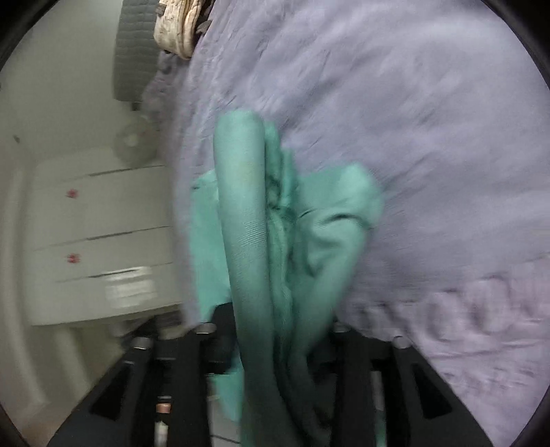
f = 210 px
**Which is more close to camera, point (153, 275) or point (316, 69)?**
The closer one is point (316, 69).

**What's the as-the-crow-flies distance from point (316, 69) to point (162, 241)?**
I get 182.7 cm.

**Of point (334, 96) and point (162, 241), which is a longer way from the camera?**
Point (162, 241) is farther.

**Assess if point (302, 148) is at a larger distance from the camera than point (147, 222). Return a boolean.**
False

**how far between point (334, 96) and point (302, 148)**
~4.2 cm

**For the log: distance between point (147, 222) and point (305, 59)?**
Straight line: 185.2 cm.

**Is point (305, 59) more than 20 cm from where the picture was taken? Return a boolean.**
False

